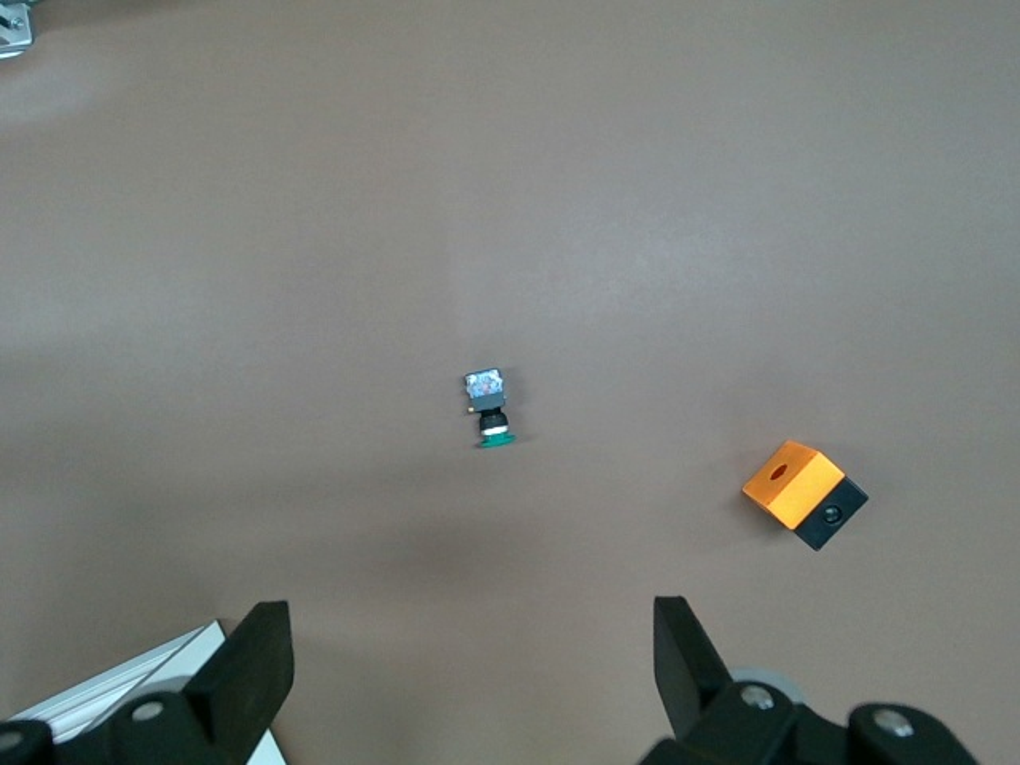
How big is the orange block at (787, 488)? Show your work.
True span ≈ 7.2 cm
Opposite edges: (767, 510), (821, 453)
Apparent span = √((821 - 767)² + (510 - 453)²) = 79 px
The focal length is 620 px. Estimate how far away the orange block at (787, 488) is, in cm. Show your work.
Distance = focal length × true span / apparent span = 620 × 7.2 / 79 = 56.5 cm
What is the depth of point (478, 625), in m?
0.669
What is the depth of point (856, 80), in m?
0.614
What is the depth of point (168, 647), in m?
0.660
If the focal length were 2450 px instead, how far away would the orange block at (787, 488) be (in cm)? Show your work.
Distance = focal length × true span / apparent span = 2450 × 7.2 / 79 = 223.3 cm
